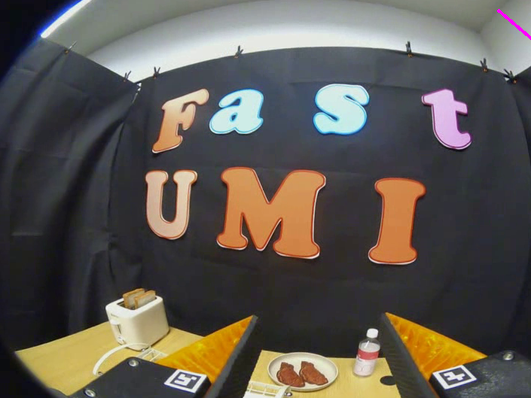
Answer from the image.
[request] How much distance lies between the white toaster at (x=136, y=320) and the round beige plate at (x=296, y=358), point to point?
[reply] 0.480m
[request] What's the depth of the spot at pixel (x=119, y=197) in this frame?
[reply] 1.040m
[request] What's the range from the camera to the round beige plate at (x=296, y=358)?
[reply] 0.568m
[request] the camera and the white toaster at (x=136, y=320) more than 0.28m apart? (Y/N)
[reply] Y
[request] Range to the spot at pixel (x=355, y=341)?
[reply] 0.627m
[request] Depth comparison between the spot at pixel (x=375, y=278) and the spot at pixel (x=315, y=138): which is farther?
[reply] the spot at pixel (x=315, y=138)
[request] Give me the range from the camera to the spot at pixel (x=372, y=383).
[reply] 0.416m
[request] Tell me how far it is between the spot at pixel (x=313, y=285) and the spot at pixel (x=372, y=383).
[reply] 0.392m
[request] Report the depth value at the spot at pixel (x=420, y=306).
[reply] 0.586m
